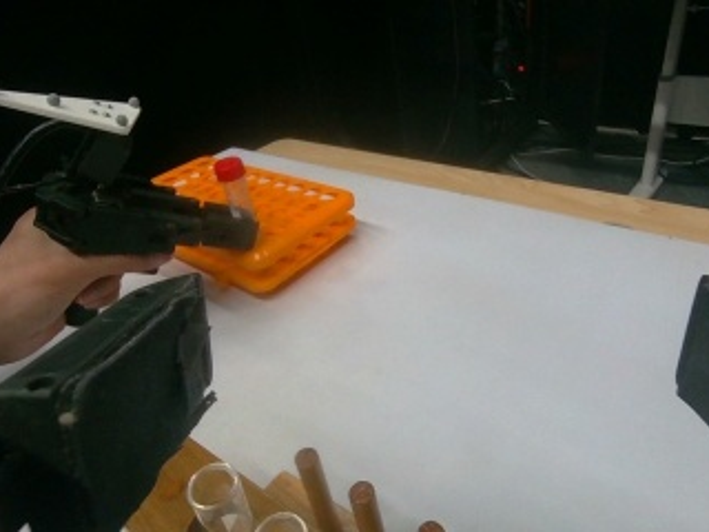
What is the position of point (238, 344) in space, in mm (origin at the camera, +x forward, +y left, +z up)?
(369, 86, -59)

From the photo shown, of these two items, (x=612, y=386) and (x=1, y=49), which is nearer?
(x=612, y=386)

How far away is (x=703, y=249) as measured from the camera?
36.4 centimetres

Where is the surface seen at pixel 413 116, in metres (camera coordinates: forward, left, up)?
(1.671, -0.208, 0.523)

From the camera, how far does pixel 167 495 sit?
0.178m

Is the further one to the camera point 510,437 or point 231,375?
point 231,375

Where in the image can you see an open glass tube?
(218, 493)

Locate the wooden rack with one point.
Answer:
[269, 493]

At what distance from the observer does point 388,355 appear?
0.332 m

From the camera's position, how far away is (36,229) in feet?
1.044

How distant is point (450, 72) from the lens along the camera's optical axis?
4.975 ft

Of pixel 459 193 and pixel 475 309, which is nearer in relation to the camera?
pixel 475 309

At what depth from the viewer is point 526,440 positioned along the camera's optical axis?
10.23 inches

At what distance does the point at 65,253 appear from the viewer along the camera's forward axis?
12.54 inches

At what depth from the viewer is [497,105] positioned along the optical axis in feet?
5.970

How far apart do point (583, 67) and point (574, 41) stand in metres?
0.120

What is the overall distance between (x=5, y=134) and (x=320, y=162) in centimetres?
72.8

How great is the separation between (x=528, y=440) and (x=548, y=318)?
104mm

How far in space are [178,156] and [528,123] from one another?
4.837 ft
